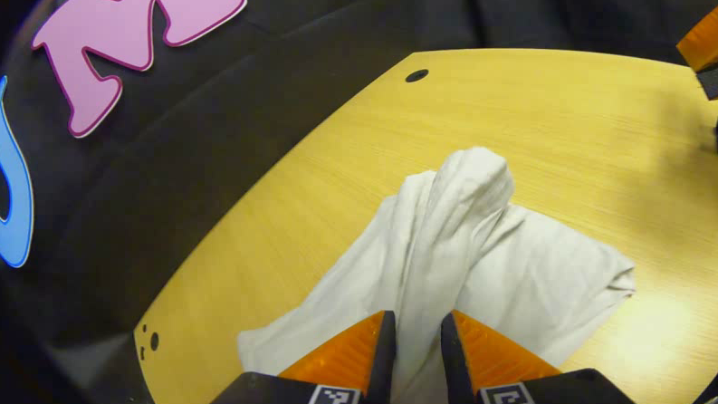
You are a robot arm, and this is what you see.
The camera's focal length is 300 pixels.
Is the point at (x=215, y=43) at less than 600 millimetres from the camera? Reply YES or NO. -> YES
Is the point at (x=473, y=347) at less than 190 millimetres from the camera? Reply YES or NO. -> YES
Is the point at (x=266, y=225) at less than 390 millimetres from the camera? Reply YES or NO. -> NO
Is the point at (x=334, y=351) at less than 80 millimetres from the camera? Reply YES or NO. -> NO
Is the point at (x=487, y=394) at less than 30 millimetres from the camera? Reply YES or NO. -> NO
